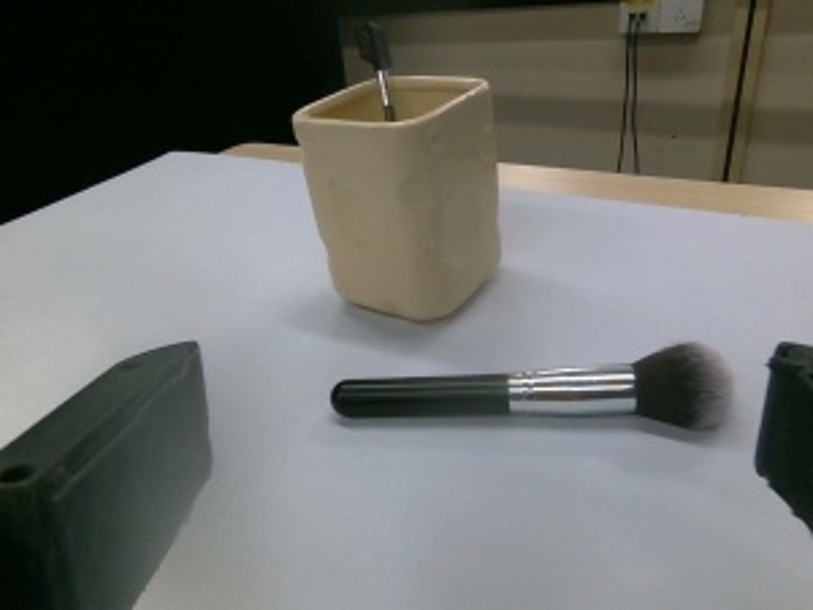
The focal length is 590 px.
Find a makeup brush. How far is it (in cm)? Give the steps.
Position in the image: (535, 394)
Opposite edges: (334, 387), (724, 387)
Size in pixels = 724 - 334 = 390 px
Physical size ≈ 15.8 cm
Distance from the camera = focal length * physical size / size in pixels = 590 * 15.8 / 390 = 23.9 cm
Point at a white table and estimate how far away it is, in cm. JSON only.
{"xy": [616, 570], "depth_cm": 18.7}
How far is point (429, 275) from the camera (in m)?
0.291
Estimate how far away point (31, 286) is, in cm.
42.0
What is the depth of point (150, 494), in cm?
6.9
